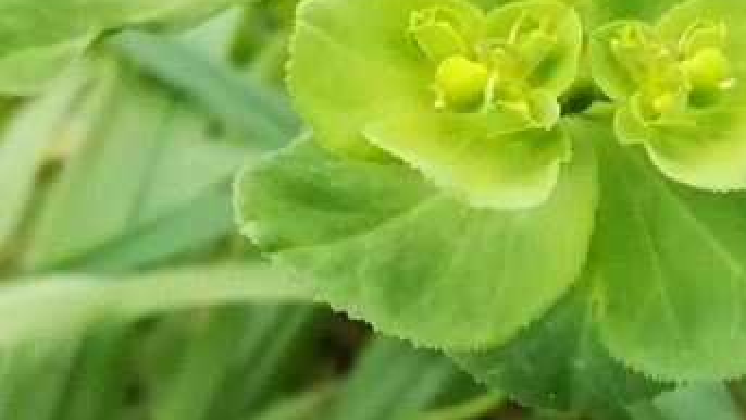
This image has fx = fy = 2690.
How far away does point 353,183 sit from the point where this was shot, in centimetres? 12.1 centimetres.
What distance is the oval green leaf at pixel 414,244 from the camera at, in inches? 4.7 inches.
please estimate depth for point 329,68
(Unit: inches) 4.6 inches.
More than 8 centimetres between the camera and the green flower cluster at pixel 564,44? Yes.
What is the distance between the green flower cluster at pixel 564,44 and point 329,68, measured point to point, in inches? 0.4 inches.
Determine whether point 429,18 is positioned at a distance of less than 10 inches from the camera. Yes.
